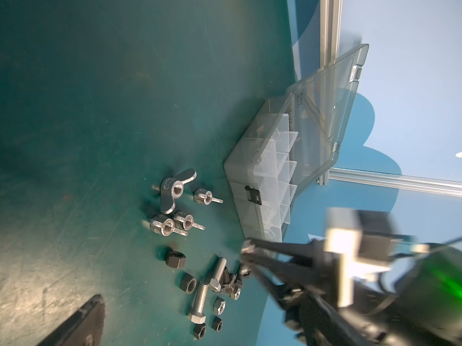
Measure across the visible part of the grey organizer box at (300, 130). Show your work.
Actual size ≈ 40.7 cm
Edge pixels: (239, 219), (360, 45)
Size in pixels = √((360 - 239)² + (219 - 45)²) = 212 px
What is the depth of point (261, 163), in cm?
27.6
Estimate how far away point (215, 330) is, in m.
0.36
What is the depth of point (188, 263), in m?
0.26
